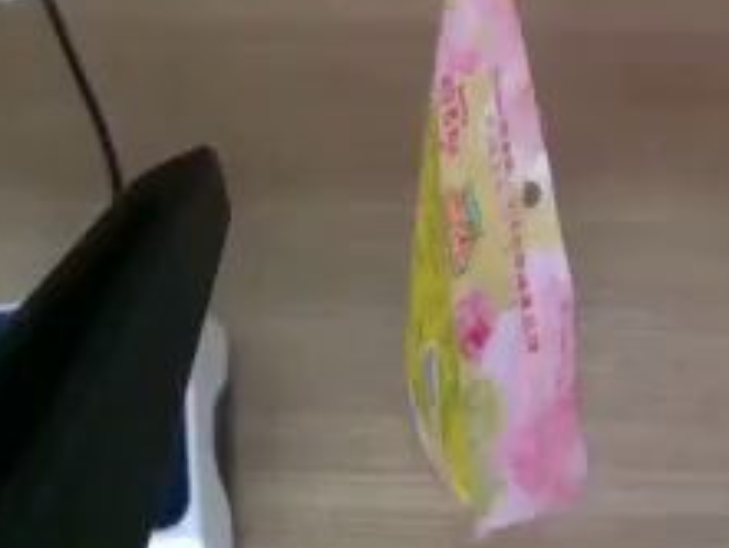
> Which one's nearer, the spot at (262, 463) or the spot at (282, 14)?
the spot at (262, 463)
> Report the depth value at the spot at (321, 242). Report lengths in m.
Depth: 0.525 m.
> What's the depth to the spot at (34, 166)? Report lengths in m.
Approximately 0.552 m.
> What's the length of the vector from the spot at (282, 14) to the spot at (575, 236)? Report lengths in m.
0.196 m
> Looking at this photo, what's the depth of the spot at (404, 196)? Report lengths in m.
The camera is 0.530 m from the spot at (404, 196).
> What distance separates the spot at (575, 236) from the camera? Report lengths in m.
The camera is 0.514 m from the spot at (575, 236).
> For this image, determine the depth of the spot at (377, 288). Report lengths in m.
Around 0.514 m.
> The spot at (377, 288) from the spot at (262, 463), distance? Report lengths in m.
approx 0.095 m
